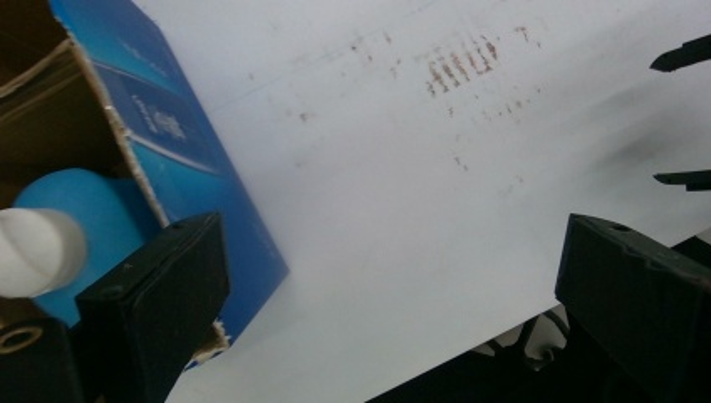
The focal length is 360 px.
**Which is farther out, the spot at (121, 356) or the spot at (445, 125)?**
The spot at (445, 125), I'd say.

**Which is farther out, the spot at (245, 264) or the spot at (222, 88)?**
The spot at (222, 88), I'd say.

**Which is farther out, the spot at (245, 125) or the spot at (126, 130)?**
The spot at (245, 125), I'd say.

**Guess how far the spot at (109, 140) is from the lens. Report lengths in mm.**
The camera is 252 millimetres from the spot at (109, 140).

**What is the Euclidean distance between the spot at (222, 88) and the spot at (445, 125)? Report lengths in mm.**
Approximately 198 millimetres.

